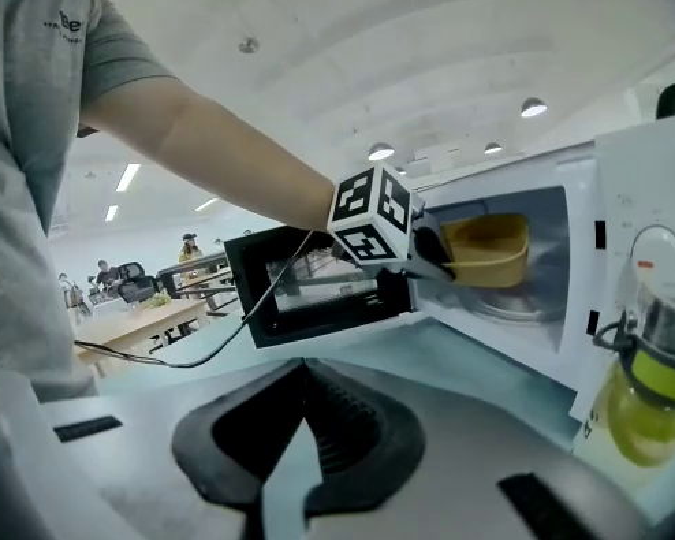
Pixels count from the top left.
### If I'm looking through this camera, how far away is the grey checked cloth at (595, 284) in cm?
I don't see a grey checked cloth.

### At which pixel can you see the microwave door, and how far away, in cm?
(309, 287), 41.4 cm

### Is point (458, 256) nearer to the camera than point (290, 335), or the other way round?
Point (458, 256) is nearer.

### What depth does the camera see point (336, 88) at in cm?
That's 285.8 cm.

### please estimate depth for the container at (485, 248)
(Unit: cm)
The depth is 30.9 cm.

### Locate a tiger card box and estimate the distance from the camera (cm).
I can't find the tiger card box in this picture.

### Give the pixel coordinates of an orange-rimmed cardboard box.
I'd need a view that shows the orange-rimmed cardboard box, and this one doesn't.

